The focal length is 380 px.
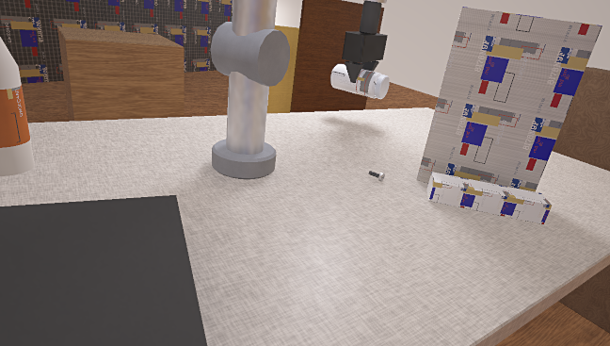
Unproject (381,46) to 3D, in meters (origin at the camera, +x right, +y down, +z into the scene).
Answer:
(0.191, -0.313, 0.929)

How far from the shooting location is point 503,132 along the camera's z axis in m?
0.605

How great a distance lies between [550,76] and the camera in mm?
557

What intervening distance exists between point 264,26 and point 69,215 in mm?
340

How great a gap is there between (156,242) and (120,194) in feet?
0.709

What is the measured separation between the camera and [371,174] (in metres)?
0.665

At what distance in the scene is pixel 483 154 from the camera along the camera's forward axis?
2.059ft

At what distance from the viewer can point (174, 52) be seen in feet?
7.518

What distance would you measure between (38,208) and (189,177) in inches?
9.32

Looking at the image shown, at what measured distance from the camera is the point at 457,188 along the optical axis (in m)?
0.591

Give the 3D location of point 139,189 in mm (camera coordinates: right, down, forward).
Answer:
(-226, 23, 528)

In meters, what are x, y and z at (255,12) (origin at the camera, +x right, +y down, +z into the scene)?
(-0.067, -0.219, 0.519)

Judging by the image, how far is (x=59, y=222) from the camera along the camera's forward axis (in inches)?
13.39

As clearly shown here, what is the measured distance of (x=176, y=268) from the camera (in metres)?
0.303

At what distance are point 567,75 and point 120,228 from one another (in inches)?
24.51

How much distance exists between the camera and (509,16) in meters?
0.550
